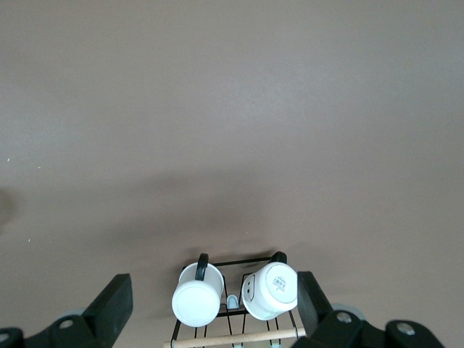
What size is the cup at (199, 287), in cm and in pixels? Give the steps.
Actual span ~ 12.6 cm
Edges: (190, 325), (208, 255)
Apparent span = sqrt((208 - 190)**2 + (325 - 255)**2) = 72 px
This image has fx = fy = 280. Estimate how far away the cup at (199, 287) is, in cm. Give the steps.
Depth = focal length * actual span / apparent span = 280 * 12.6 / 72 = 49.0 cm
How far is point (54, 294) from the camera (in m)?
0.651
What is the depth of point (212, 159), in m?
0.603
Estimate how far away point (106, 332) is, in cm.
12.0
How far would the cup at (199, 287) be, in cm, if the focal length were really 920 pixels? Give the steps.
Depth = focal length * actual span / apparent span = 920 * 12.6 / 72 = 161.0 cm
